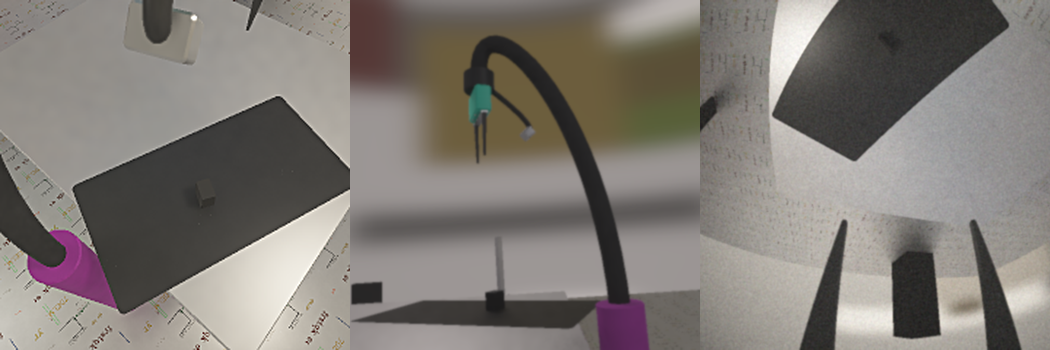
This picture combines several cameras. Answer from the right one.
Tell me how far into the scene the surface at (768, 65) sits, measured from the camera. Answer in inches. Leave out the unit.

38.8

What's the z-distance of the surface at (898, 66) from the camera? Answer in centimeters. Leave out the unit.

35.1

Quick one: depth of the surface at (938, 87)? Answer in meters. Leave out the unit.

0.377

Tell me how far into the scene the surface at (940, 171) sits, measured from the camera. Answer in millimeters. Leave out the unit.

569

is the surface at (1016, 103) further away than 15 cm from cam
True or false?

True

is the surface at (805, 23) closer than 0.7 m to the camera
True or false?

True

